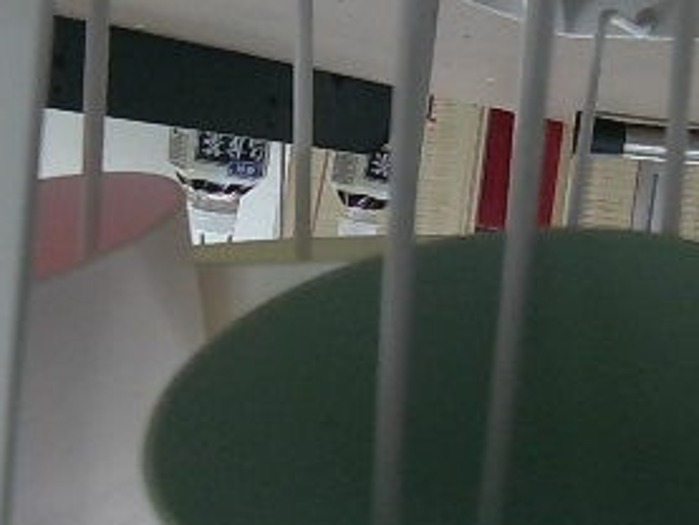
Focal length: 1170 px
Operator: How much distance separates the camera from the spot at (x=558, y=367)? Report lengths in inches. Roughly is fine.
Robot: ~6 inches.
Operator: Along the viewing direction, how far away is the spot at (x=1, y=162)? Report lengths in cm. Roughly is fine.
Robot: ~13 centimetres.
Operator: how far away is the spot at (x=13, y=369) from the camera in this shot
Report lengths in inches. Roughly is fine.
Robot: ~5 inches.
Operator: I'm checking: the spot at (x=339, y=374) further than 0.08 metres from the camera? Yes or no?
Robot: Yes.
